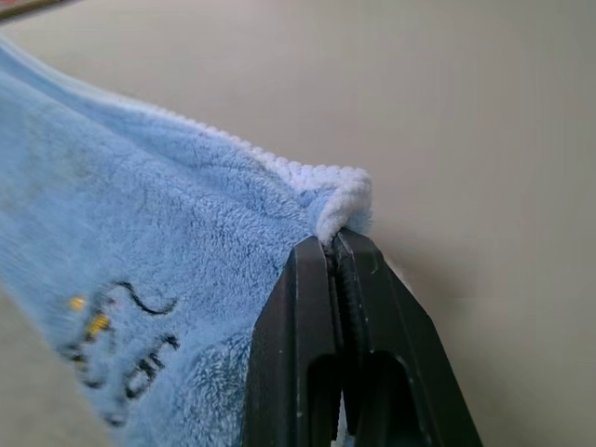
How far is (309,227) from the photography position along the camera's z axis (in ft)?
0.326

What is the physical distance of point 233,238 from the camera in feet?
0.356

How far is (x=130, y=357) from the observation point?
10.3 centimetres

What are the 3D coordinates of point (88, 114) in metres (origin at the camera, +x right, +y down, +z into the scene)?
(-0.088, -0.047, 0.156)

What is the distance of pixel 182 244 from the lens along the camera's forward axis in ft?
0.379

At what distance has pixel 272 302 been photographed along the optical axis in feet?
0.232

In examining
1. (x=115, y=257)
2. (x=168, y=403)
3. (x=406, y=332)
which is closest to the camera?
(x=406, y=332)

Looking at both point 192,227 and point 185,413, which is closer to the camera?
point 185,413

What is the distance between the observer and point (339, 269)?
78 millimetres

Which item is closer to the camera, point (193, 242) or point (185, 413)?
point (185, 413)

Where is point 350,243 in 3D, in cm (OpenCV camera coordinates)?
(1.3, 0.5, 8.1)

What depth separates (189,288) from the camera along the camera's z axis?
0.108 meters

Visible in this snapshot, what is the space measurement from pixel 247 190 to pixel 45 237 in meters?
0.085

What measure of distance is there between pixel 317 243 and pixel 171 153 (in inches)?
2.83

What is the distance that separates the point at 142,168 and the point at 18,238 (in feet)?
0.194

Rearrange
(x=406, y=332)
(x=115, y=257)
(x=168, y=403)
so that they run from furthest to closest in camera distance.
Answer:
(x=115, y=257), (x=168, y=403), (x=406, y=332)

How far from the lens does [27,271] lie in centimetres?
13.5

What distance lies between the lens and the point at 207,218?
0.377 ft

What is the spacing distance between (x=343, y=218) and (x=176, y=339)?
0.056 metres

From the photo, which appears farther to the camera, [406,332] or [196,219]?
[196,219]

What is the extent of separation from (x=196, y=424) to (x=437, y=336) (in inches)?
2.10

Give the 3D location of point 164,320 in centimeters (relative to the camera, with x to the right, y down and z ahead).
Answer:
(-3.7, 2.8, 10.6)

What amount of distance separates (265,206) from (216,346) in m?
0.042
